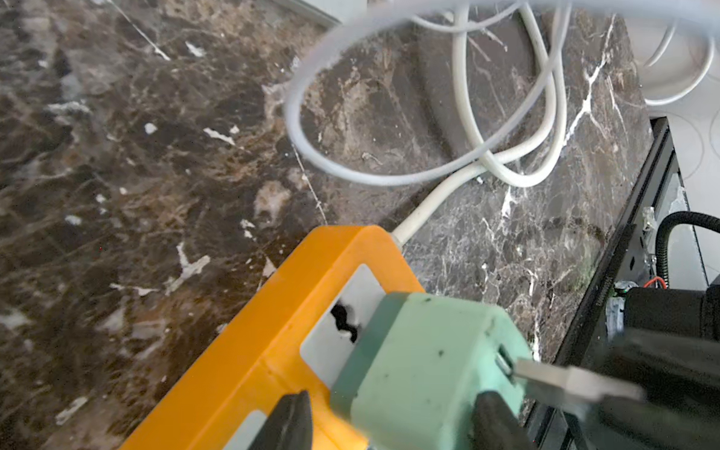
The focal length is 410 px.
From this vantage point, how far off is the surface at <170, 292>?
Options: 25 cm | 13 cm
13 cm
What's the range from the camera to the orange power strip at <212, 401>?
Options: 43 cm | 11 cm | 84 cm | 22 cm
11 cm
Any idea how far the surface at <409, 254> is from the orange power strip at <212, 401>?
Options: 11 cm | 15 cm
11 cm
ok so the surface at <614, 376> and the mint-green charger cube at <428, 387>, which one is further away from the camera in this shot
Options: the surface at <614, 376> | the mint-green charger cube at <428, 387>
the mint-green charger cube at <428, 387>
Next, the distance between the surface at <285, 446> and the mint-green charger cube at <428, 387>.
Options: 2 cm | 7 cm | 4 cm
4 cm
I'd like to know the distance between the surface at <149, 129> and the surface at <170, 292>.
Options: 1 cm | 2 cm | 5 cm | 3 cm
5 cm
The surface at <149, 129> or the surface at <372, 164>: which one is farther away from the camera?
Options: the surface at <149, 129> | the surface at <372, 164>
the surface at <372, 164>
